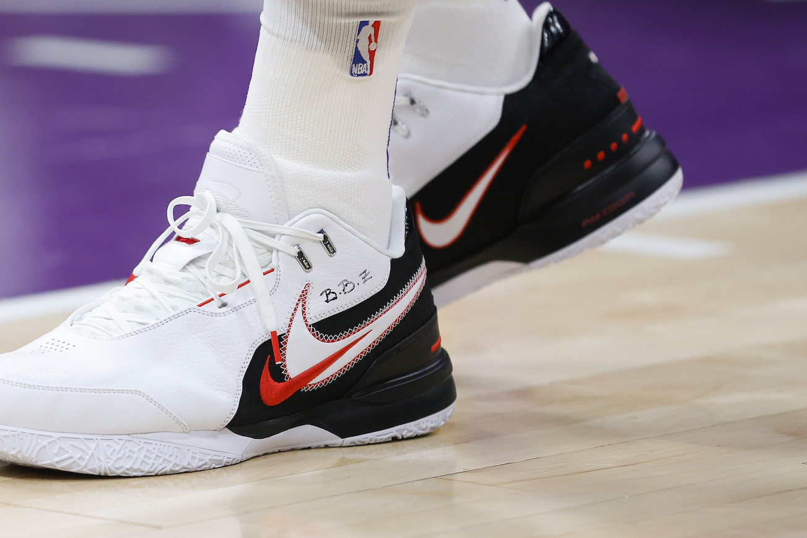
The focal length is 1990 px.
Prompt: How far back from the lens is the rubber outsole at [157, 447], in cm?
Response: About 116.4 centimetres.

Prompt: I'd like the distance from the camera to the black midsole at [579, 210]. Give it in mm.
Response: About 1404 millimetres.

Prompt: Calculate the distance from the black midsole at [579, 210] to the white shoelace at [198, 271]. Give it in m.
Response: About 0.337 metres.

